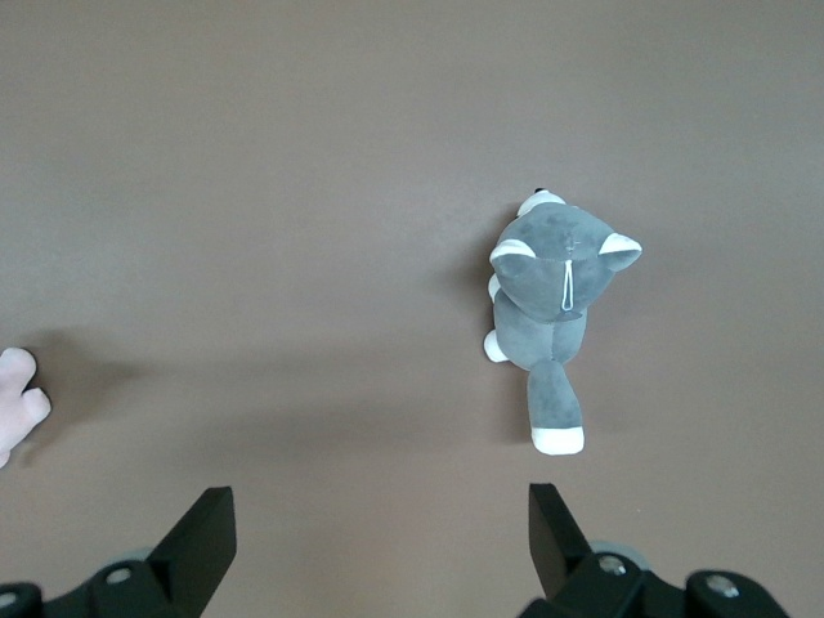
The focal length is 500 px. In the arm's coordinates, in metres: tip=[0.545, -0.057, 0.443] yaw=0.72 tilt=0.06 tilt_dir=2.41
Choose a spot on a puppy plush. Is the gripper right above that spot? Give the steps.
Puppy plush: pixel (556, 258)
Spot straight below the gripper: (405, 337)
Error right in the picture: about 0.139 m
Error up in the picture: about 0.089 m
Picture right, in the arm's axes = (cos(yaw), sin(yaw)) = (cos(0.72), sin(0.72)) = (0.752, 0.659)
Picture up, in the arm's axes = (-sin(yaw), cos(yaw)) = (-0.659, 0.752)
Move = error right * picture right + error up * picture up = 0.139 * (0.752, 0.659) + 0.089 * (-0.659, 0.752) = (0.046, 0.159) m
Goal = tip + move = (0.545, -0.057) + (0.046, 0.159) = (0.591, 0.102) m
Distance to move = sqrt(0.046^2 + 0.159^2) = 0.166 m
Lined up (within 0.02 m)? 0.166 >= 0.02, so no
